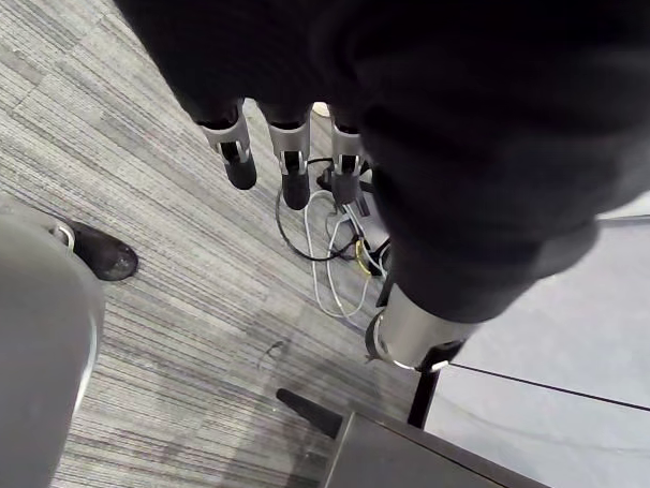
the spot at 249,259 camera distance ... 622 mm.
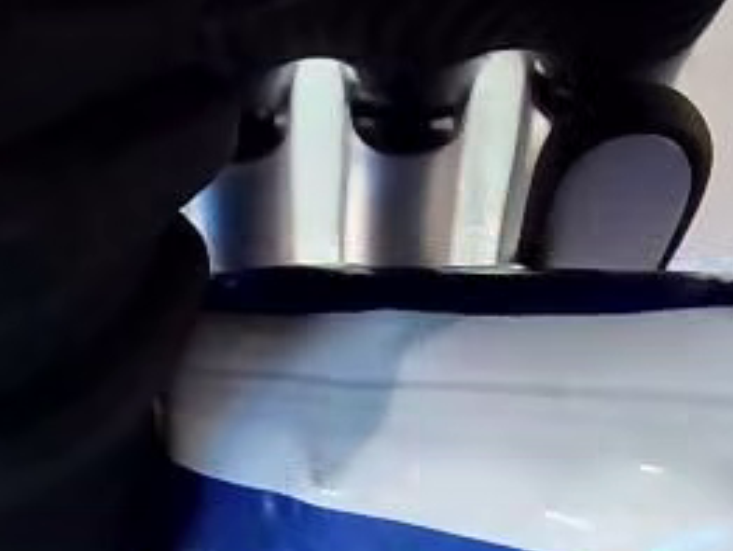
the spot at 158,241 camera distance ... 71 mm.
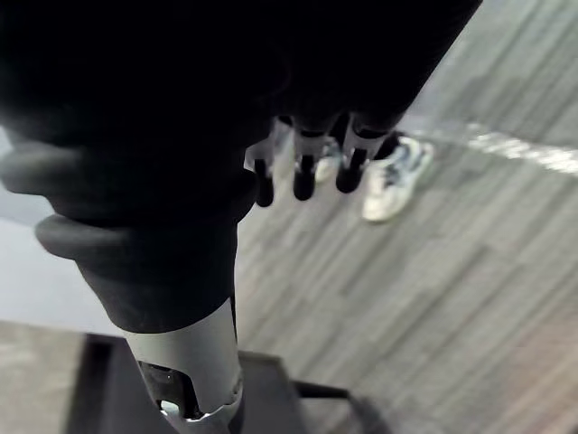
the spot at 379,165 camera distance ... 683 mm.
